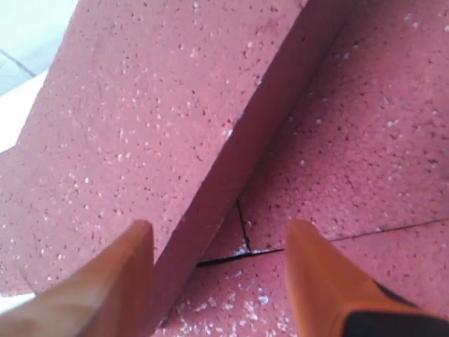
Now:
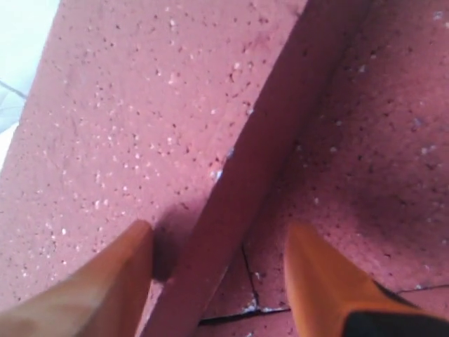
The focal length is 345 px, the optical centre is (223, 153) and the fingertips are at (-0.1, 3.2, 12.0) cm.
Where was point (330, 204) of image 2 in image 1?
[313, 165]
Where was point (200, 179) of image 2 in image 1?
[213, 136]
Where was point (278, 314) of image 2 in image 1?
[265, 254]
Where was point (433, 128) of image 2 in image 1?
[397, 106]
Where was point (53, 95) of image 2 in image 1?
[80, 60]
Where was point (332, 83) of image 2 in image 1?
[321, 66]
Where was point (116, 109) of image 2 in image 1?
[140, 76]
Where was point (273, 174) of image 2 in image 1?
[268, 140]
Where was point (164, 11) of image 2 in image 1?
out of view
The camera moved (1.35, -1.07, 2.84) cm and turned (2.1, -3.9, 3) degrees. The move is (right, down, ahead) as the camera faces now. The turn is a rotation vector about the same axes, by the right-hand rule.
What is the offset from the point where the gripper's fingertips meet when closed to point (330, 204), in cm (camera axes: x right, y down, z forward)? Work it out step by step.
In image 1: (313, 165)
Lens distortion: small
Corrected for the turn = (313, 165) rotated by (-2.1, 3.9, -3) degrees = (340, 173)
Shift in y = 173 - 204 = -31 px
Pixels from centre = 173 - 153 = 20 px
Depth = (focal length × move down - pixels from centre × move ahead) / shift = (345 × (-1.07) - 20 × 2.84) / (-31) = (-369.15 - 56.8) / (-31) = -425.95 / (-31) = 13.7 cm
Right of the camera = (x - centre x) × depth / focal length = (330 - 223) × 13.7 / 345 = 4.2 cm
Down from the camera = (y - centre y) × depth / focal length = (204 - 153) × 13.7 / 345 = 2.0 cm
Offset = (right, down, depth) - fingertips = (4.2, 2.0, 13.7) - (-0.1, 3.2, 12.0) = (4.3, -1.2, 1.7) cm
Between the fingers? no
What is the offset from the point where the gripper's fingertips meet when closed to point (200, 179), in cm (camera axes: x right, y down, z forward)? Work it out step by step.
In image 1: (213, 136)
Lens distortion: small
Corrected for the turn = (213, 136) rotated by (-2.1, 3.9, -3) degrees = (236, 149)
Shift in x = 236 - 200 = 36 px
Pixels from centre = 236 - 223 = 13 px
Depth = (focal length × move right - pixels from centre × move ahead) / shift = (345 × 1.35 - 13 × 2.84) / 36 = (465.75 - 36.92) / 36 = 428.83 / 36 = 11.9 cm
Right of the camera = (x - centre x) × depth / focal length = (200 - 223) × 11.9 / 345 = -0.8 cm
Down from the camera = (y - centre y) × depth / focal length = (179 - 153) × 11.9 / 345 = 0.9 cm
Offset = (right, down, depth) - fingertips = (-0.8, 0.9, 11.9) - (-0.1, 3.2, 12.0) = (-0.7, -2.3, -0.1) cm
Between the fingers? no
